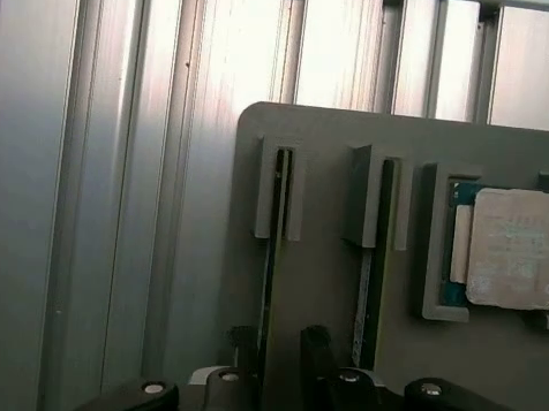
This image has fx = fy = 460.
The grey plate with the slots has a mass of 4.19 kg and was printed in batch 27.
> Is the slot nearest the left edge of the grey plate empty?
No, a thin upright strip is standing in it.
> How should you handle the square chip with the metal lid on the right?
Grip it gently by its edges and avoid touching the contacts on its underside.
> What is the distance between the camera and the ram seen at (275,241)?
~15.9 centimeters
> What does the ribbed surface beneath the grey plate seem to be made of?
Bare aluminium
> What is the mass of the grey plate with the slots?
The grey plate has a mass of 4.19 kg.
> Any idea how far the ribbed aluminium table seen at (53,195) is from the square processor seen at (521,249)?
~17.8 centimeters
